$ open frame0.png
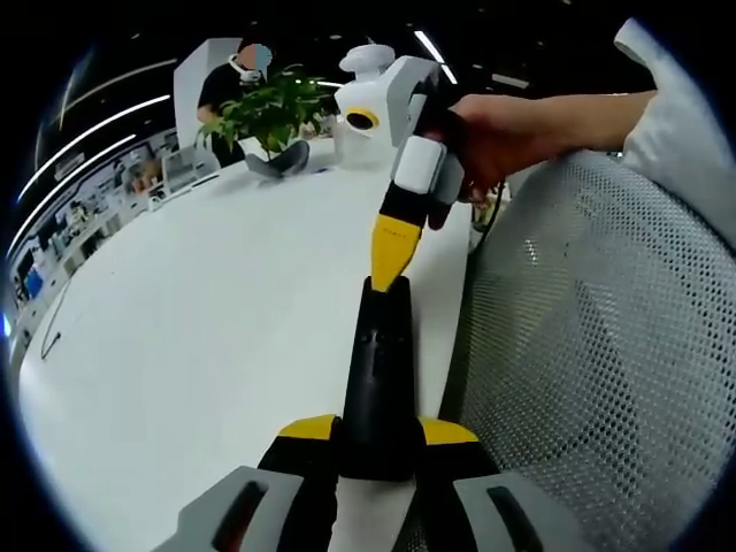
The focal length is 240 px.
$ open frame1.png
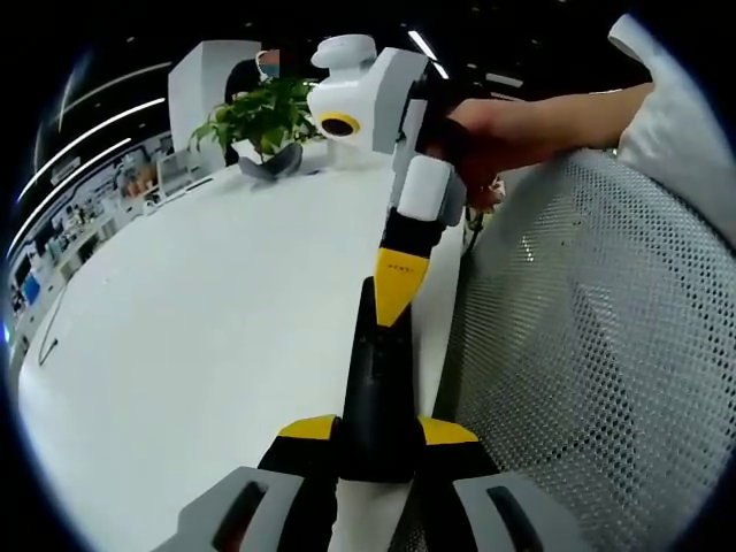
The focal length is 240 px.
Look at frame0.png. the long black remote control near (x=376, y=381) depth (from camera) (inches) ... 4.8
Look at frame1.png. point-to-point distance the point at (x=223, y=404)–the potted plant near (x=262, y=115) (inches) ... 25.2
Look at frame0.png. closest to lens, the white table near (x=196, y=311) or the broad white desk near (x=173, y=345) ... broad white desk
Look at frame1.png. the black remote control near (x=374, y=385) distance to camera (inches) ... 4.7
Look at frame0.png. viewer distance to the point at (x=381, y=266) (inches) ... 5.9
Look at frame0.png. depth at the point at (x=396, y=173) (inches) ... 5.0
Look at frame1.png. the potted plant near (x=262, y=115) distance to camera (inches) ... 17.0
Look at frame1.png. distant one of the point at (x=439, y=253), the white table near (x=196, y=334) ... point at (x=439, y=253)
